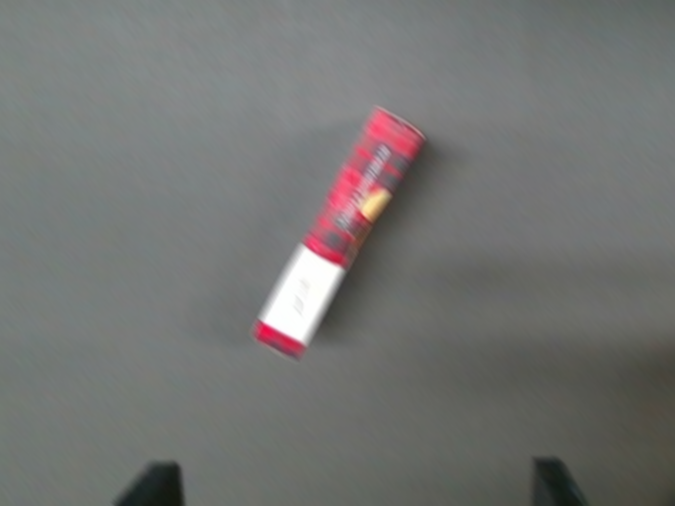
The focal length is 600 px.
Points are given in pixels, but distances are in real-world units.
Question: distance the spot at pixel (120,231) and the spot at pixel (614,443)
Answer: approx. 20.8 inches

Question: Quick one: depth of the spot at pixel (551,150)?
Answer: approx. 20.6 inches

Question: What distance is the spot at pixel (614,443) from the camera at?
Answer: approx. 23.0 inches

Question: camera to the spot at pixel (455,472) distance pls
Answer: approx. 23.8 inches

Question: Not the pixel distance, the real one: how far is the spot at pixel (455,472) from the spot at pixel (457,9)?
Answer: approx. 17.5 inches

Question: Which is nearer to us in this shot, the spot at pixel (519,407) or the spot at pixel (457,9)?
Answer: the spot at pixel (457,9)

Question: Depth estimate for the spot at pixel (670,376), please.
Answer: approx. 22.1 inches

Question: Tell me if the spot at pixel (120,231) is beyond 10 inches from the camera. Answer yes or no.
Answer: yes

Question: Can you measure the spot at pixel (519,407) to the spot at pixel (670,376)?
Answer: approx. 6.1 inches

